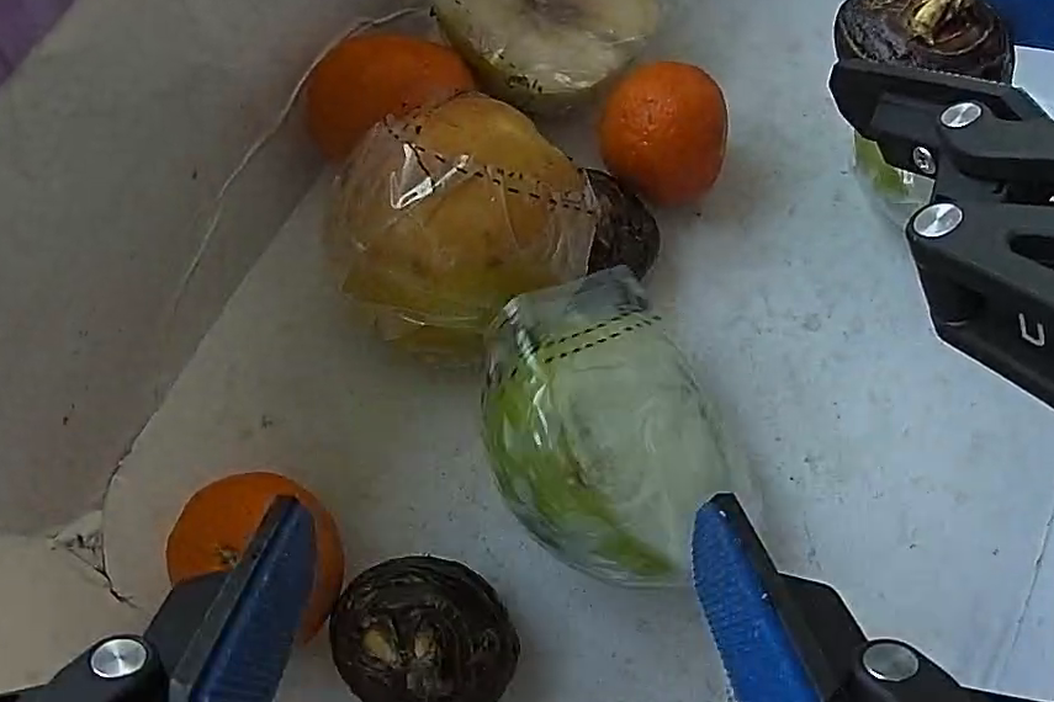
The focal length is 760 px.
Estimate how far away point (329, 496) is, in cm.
18.4
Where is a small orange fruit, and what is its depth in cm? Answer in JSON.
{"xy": [666, 120], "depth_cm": 18.6}
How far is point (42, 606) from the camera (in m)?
0.136
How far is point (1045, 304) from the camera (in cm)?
6.8
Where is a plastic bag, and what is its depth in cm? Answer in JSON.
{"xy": [453, 214], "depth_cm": 15.9}
